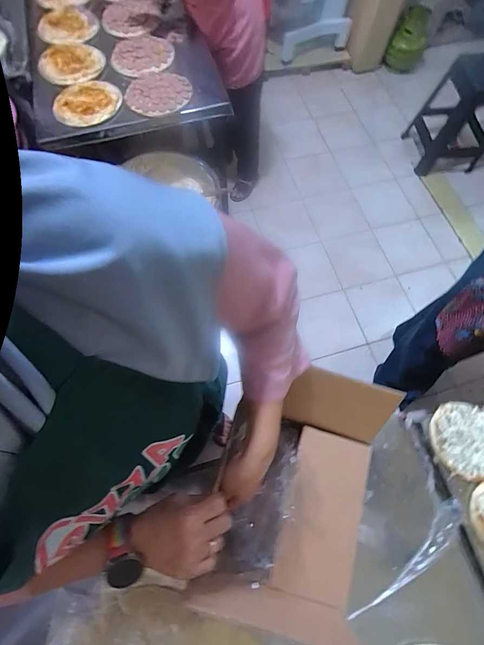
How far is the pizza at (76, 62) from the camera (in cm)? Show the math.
Opposite edges: (37, 64), (105, 64)
Real span ≈ 23.1 cm
Span in pixels = 105 − 37 = 68 px
Focal length ≈ 310 px
Depth = focal length × real span / span in pixels = 310 × 23.1 / 68 = 105.3 cm
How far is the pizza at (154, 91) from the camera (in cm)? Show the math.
Opposite edges: (124, 98), (192, 91)
Real span ≈ 21.9 cm
Span in pixels = √((192 − 124)² + (98 − 91)²) = 68 px
Depth = focal length × real span / span in pixels = 310 × 21.9 / 68 = 99.8 cm
